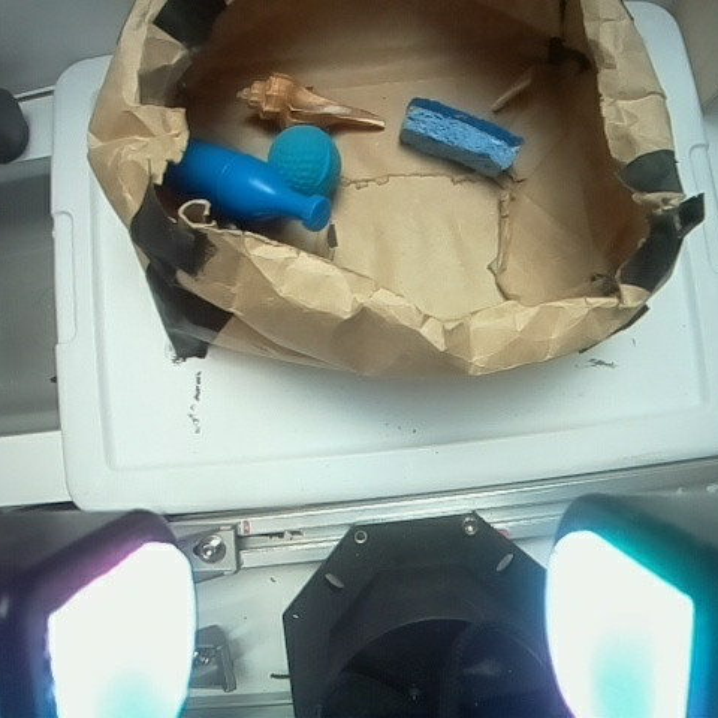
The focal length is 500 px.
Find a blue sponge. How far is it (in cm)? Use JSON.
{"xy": [459, 135], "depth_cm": 27.8}
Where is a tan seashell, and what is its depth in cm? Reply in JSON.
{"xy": [302, 102], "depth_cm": 29.0}
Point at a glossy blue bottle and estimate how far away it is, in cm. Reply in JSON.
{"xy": [246, 186], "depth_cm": 25.7}
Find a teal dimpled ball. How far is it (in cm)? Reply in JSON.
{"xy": [302, 156], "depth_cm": 27.2}
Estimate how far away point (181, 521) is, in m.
0.30
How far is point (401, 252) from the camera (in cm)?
30.0
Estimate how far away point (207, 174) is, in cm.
26.4
